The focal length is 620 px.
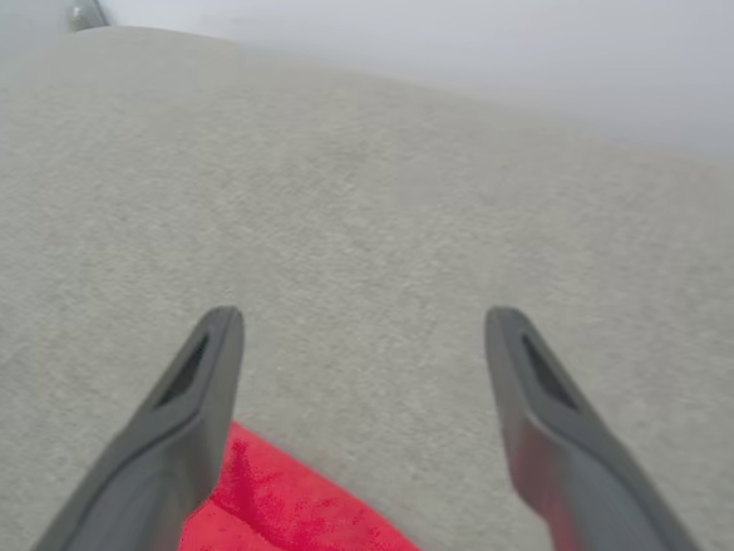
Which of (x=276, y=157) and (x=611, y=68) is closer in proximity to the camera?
(x=276, y=157)

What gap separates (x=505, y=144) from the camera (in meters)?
0.403

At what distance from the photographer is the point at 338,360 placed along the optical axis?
0.942 ft

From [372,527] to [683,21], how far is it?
1.564ft

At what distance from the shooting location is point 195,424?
0.081m

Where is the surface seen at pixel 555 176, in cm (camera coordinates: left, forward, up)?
(-11.4, 37.4, 6.0)

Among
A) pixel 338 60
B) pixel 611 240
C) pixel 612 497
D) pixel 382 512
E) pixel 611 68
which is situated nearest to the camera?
pixel 612 497

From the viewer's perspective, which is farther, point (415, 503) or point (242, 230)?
point (242, 230)

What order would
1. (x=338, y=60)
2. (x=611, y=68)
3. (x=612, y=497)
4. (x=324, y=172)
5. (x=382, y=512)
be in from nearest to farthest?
(x=612, y=497) → (x=382, y=512) → (x=324, y=172) → (x=611, y=68) → (x=338, y=60)

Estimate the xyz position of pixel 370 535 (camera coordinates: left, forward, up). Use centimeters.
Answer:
(-0.1, 22.5, -9.7)

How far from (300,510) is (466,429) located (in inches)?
3.00

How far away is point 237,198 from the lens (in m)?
0.379

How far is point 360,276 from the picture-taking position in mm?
323

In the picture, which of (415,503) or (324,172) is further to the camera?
(324,172)

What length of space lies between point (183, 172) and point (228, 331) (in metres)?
0.331

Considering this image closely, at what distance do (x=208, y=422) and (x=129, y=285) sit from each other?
0.275m

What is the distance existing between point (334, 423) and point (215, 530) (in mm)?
66

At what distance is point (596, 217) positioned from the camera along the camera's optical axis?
0.343 metres

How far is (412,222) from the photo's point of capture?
0.349 m

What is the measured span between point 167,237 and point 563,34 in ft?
1.336

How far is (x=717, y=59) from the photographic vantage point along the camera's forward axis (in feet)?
1.639

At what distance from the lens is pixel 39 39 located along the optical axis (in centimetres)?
88.6

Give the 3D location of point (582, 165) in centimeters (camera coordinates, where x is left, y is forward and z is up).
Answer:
(-13.3, 38.1, 6.8)
